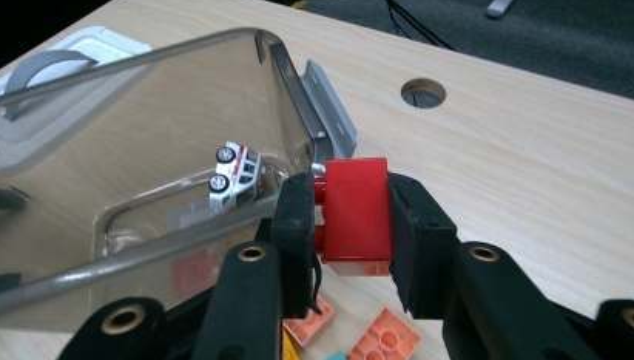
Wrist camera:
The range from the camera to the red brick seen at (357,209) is 10.2 cm.
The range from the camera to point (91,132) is 27.5 cm.
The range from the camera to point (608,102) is 34.3 cm.
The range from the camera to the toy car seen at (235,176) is 28.6 cm.
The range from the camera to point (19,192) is 28.3 cm.
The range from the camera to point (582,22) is 138.5 cm.
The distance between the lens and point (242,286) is 6.1 cm.
